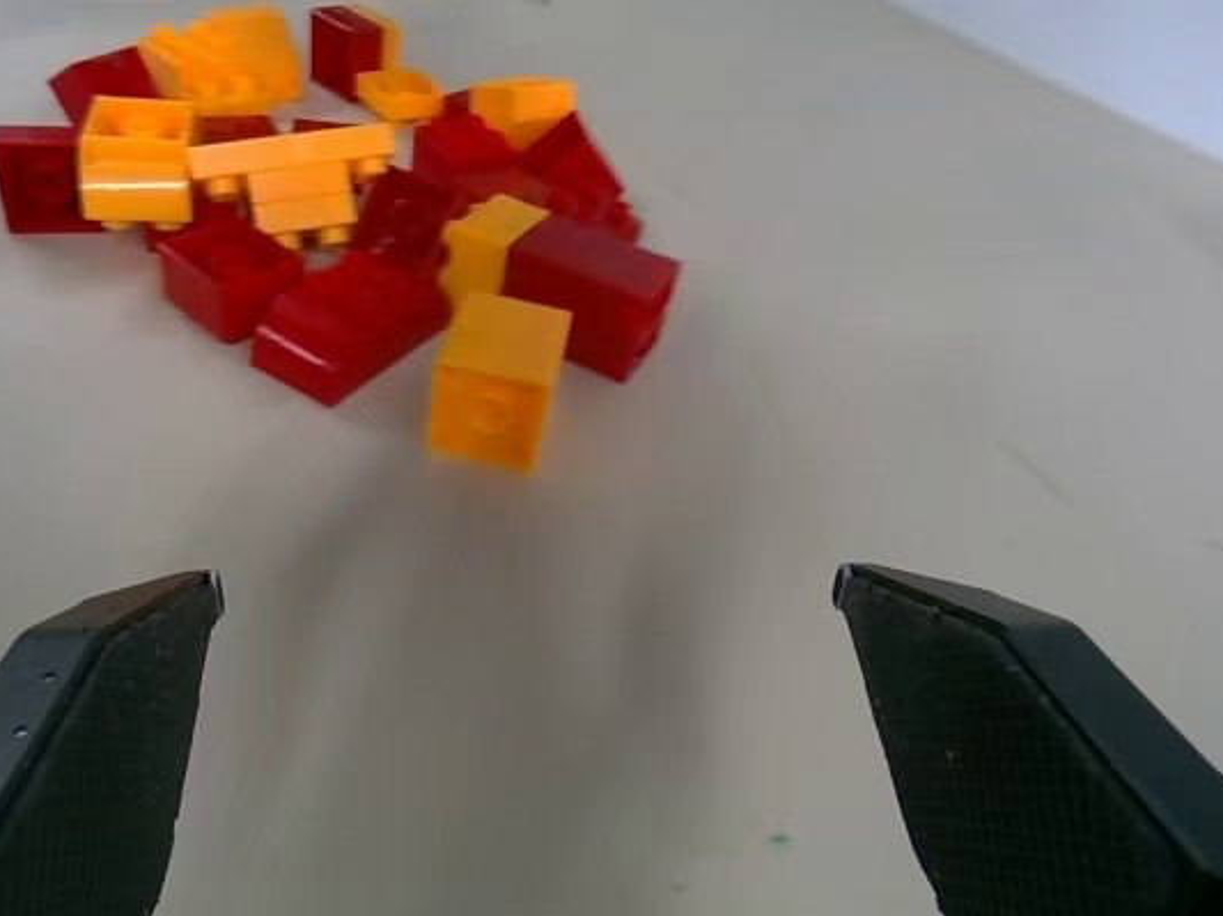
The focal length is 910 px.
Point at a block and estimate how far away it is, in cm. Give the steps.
Location: (496, 368)
Edges: (476, 460), (514, 299)
Size in the image = sqrt((514 - 476)^2 + (460 - 299)^2) = 165 px
Actual size: about 4.5 cm
Depth = focal length * actual size / size in the image = 910 * 4.5 / 165 = 24.8 cm
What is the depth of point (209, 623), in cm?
10.1
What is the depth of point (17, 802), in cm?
6.0
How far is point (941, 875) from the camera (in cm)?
8.0
